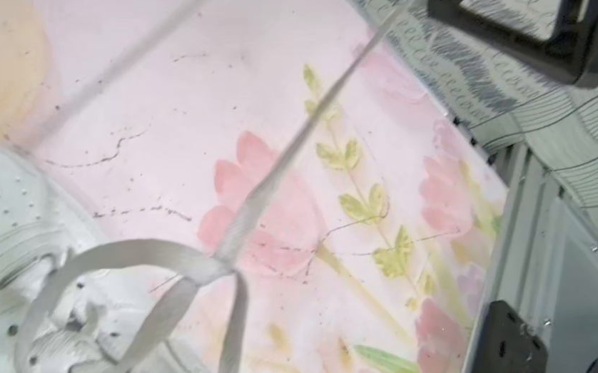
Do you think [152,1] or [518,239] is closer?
[152,1]

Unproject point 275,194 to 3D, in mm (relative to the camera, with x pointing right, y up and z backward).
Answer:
(-21, -6, -366)

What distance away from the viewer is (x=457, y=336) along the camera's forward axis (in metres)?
0.446

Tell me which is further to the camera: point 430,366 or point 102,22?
point 430,366

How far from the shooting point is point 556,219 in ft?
2.010

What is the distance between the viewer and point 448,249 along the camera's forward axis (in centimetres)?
47.6

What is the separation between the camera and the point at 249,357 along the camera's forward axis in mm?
309

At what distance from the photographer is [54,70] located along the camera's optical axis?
28.2cm

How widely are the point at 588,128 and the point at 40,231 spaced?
1.896 feet

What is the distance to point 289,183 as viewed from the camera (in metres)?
0.379

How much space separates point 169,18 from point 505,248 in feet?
1.272

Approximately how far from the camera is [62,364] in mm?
164

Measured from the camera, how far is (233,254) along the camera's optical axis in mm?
312

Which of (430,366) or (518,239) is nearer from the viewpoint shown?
(430,366)

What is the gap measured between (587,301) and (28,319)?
59.3 centimetres

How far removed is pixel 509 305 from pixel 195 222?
12.44 inches

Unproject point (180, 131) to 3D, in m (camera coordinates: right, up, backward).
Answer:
(-0.085, 0.036, -0.329)

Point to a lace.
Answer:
(281, 155)
